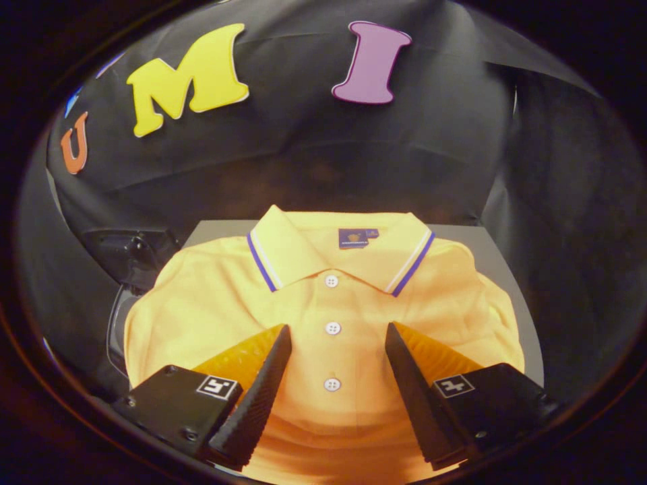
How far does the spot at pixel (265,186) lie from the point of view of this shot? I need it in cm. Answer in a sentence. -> I'd say 57.7 centimetres.
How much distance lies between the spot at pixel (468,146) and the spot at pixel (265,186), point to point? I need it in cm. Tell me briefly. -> About 55.3 centimetres apart.
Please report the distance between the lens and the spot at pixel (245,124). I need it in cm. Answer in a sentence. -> It's 41.7 centimetres away.
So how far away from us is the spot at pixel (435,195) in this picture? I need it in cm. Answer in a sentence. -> I'd say 53.8 centimetres.
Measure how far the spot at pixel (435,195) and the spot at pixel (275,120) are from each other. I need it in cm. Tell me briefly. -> roughly 47.4 centimetres
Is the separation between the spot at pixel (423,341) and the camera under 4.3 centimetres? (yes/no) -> no
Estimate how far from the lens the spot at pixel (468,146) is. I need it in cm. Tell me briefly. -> Estimated at 39.4 centimetres.
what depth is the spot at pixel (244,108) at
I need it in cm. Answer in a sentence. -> It's roughly 38.0 centimetres from the lens.
